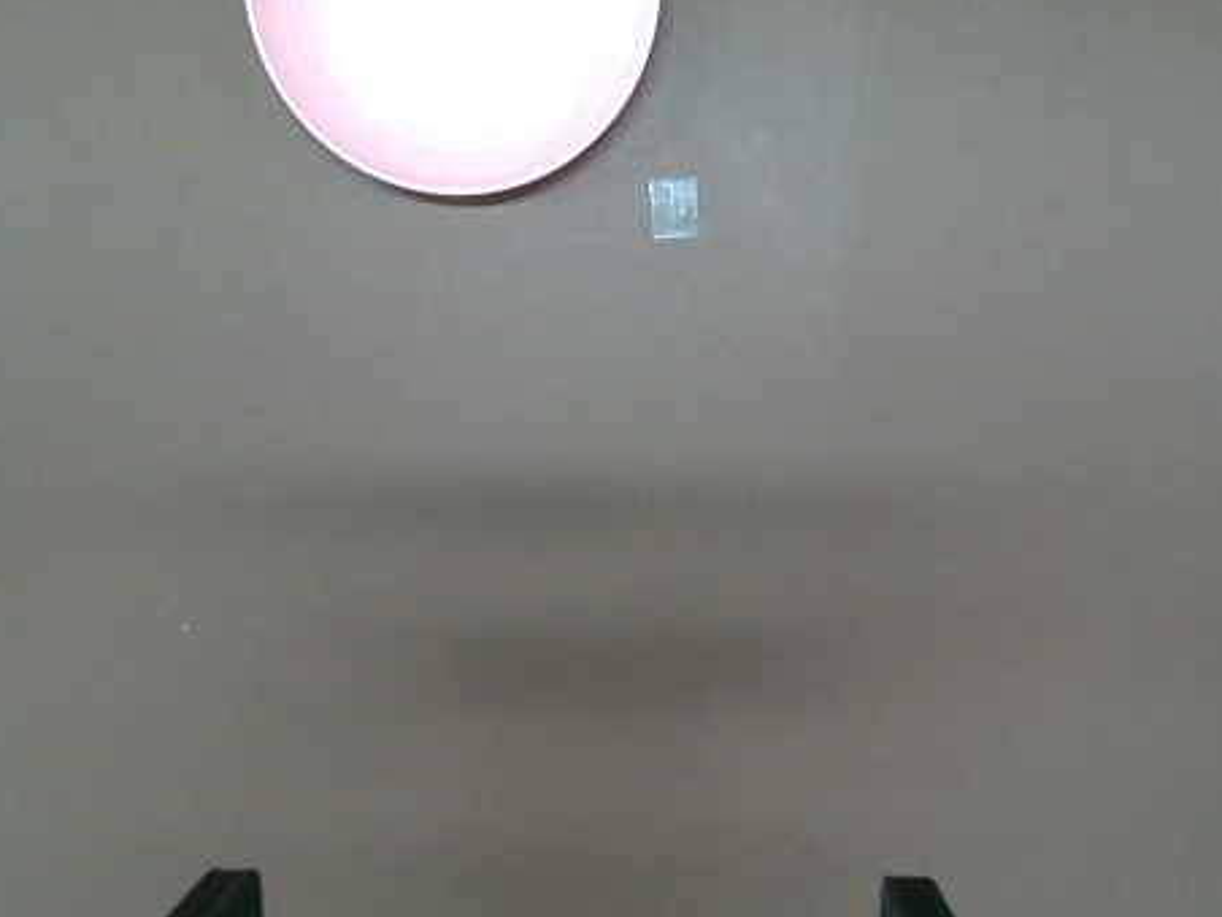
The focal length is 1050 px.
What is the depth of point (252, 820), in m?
0.60
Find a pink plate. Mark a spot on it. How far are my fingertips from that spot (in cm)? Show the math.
Where the fingertips would meet: at (575, 894), depth ≈ 16.4 cm
Pink plate: at (447, 6), depth ≈ 51.3 cm
Forward = object depth - fingertip depth = 51.3 - 16.4 = 34.9 cm
Right of the fingertips ≈ -8.5 cm
Down from the fingertips ≈ -30.4 cm
Total distance = sqrt(forward^2 + right^2 + down^2) = sqrt(34.9^2 + (-8.5)^2 + (-30.4)^2) = 47.1 cm
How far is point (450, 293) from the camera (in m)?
0.55
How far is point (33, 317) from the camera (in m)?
0.55
